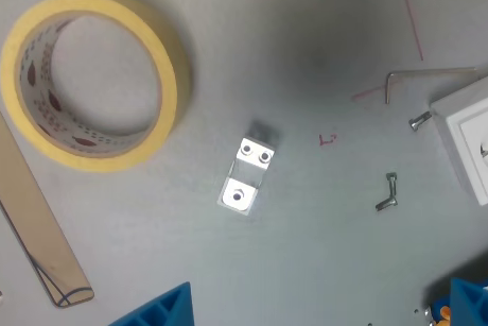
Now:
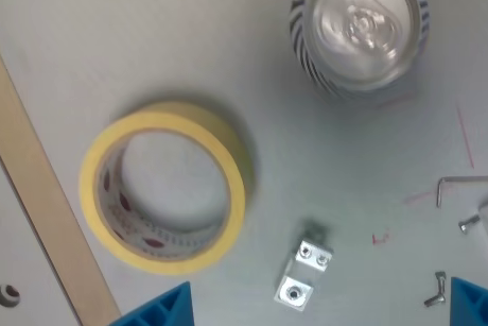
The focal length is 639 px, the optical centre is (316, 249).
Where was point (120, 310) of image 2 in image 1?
[56, 218]
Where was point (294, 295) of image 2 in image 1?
[237, 198]
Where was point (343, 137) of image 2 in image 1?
[284, 26]
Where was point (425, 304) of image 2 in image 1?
[377, 208]
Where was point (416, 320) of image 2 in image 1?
[368, 225]
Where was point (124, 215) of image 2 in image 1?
[53, 114]
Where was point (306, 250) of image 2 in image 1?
[247, 147]
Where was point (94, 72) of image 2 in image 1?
out of view
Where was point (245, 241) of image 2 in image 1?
[186, 144]
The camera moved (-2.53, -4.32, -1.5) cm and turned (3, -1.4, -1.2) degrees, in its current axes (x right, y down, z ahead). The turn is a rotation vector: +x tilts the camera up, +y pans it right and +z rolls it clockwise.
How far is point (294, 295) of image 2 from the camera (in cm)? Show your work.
In image 1: (237, 198)
Lens distortion: small
With the camera's turn undone = (237, 198) rotated by (-3, 1.4, 1.2) degrees = (254, 230)
Shift in y = 230 - 295 = -65 px
Pixels from centre = 230 - 249 = -19 px
Depth = (focal length × move down - pixels from centre × move ahead) / shift = (639 × (-4.32) - (-19) × (-1.5)) / (-65) = (-2760.48 - 28.5) / (-65) = -2788.98 / (-65) = 42.9 cm
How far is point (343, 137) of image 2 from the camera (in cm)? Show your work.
In image 1: (284, 26)
Lens distortion: small
With the camera's turn undone = (284, 26) rotated by (-3, 1.4, 1.2) degrees = (304, 63)
Shift in y = 63 - 137 = -74 px
Pixels from centre = 63 - 249 = -186 px
Depth = (focal length × move down - pixels from centre × move ahead) / shift = (639 × (-4.32) - (-186) × (-1.5)) / (-74) = (-2760.48 - 279) / (-74) = -3039.48 / (-74) = 41.1 cm
